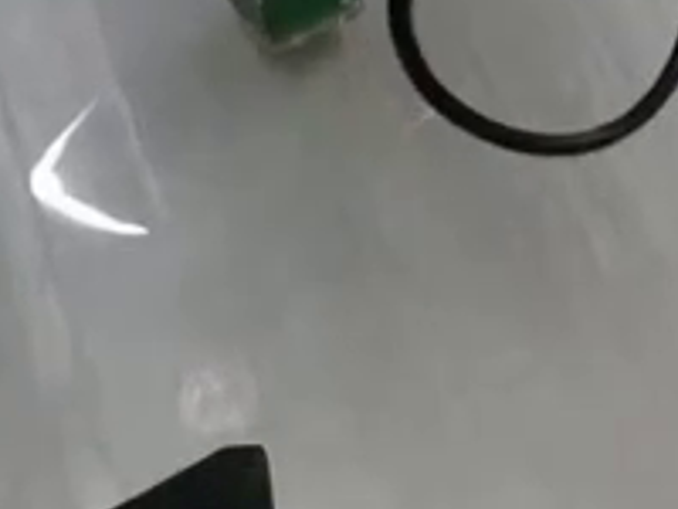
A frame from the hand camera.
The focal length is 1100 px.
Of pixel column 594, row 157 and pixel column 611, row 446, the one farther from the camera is pixel column 594, row 157.
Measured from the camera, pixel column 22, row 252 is 17.0 inches away.
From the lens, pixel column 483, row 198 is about 16.7 inches away.
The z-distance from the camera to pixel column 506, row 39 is 18.2 inches.
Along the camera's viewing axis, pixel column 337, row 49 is 18.3 inches out.
